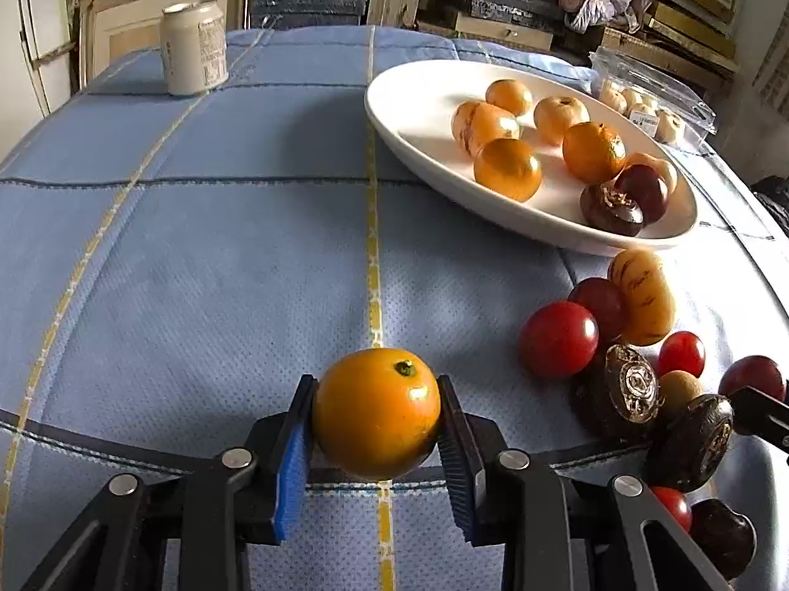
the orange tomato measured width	34mm
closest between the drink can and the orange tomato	the orange tomato
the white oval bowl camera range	257mm
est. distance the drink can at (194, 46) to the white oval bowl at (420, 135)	222mm
